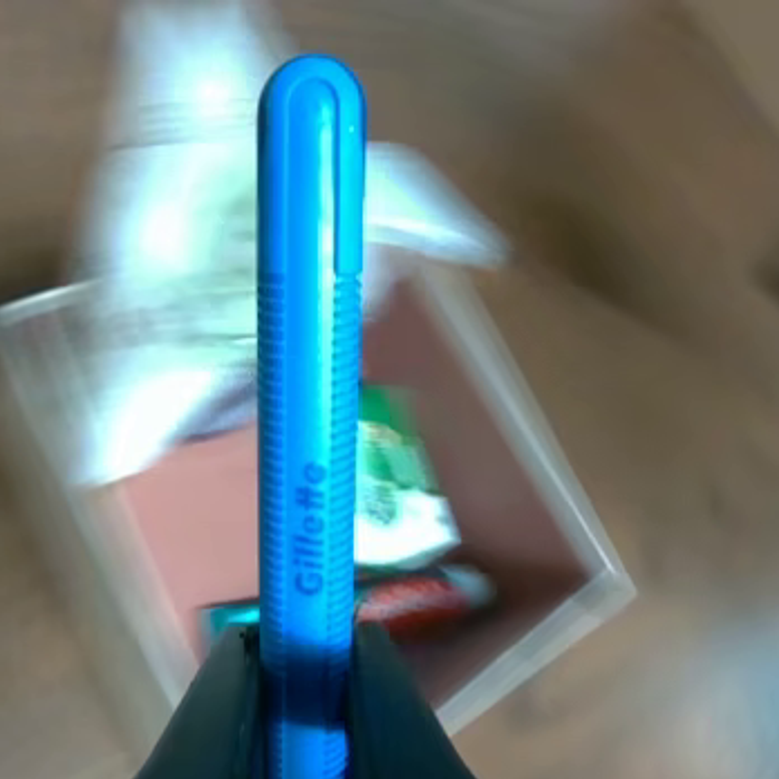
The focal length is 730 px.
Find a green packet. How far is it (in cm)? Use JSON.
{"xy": [404, 511], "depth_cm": 35.4}
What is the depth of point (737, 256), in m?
0.641
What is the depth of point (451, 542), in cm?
36.9
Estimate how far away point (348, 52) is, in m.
0.544
